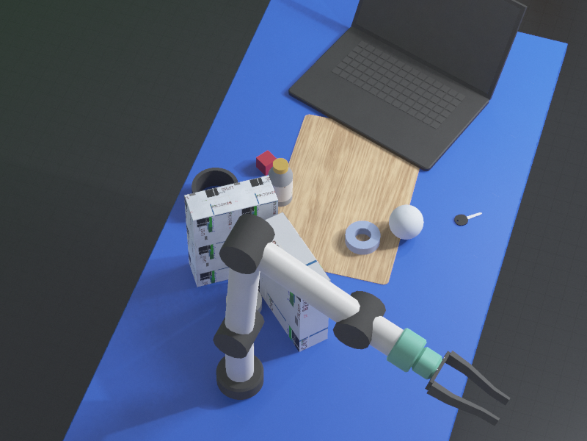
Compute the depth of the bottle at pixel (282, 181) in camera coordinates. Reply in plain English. I'd estimate 298 centimetres.
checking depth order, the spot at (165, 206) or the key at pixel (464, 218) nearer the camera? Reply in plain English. Closer: the key at pixel (464, 218)
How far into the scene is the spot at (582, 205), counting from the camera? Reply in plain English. 422 centimetres, roughly.
